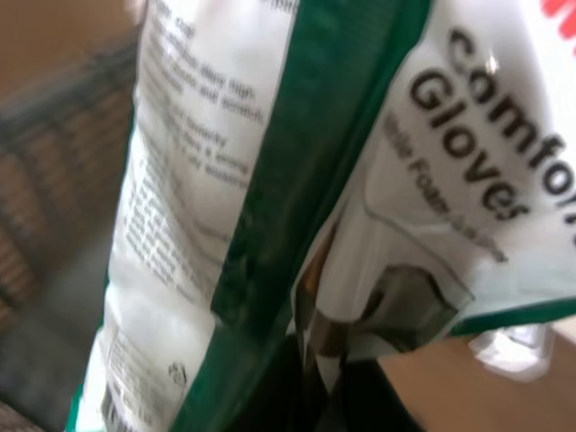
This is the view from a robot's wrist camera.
From the camera, how far is the spot at (x=64, y=399)? In mm, please. 431 mm
From the camera, how far is the spot at (x=47, y=394)? In mm, please. 429 mm
From the camera, how far is the spot at (x=22, y=331)? In mm, please. 451 mm
From the camera, how far is the spot at (x=69, y=345)? In mm, please. 455 mm
From the camera, how far is the spot at (x=498, y=408)? In mm, please. 597 mm
From the camera, how far is the spot at (x=505, y=405)? In mm, please. 604 mm
Depth of the spot at (x=94, y=269) from the viewer? In mm, please. 500 mm
